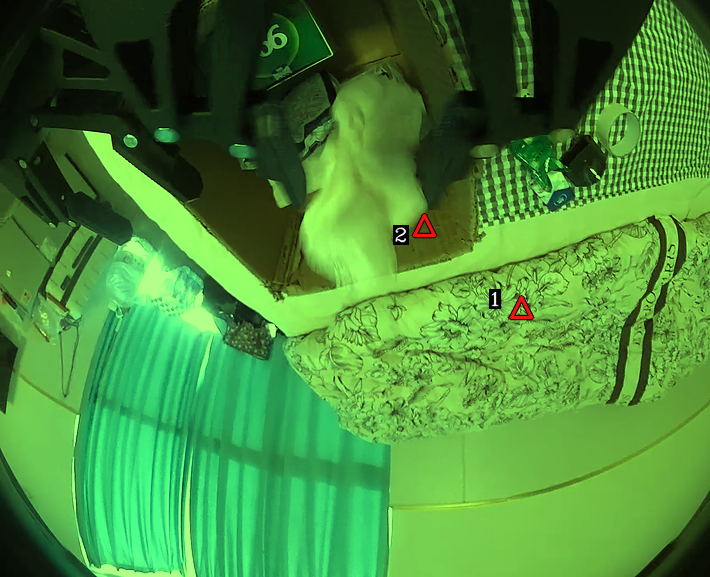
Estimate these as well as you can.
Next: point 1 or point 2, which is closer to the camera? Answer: Point 2.
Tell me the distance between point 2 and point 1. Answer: 12.7 inches.
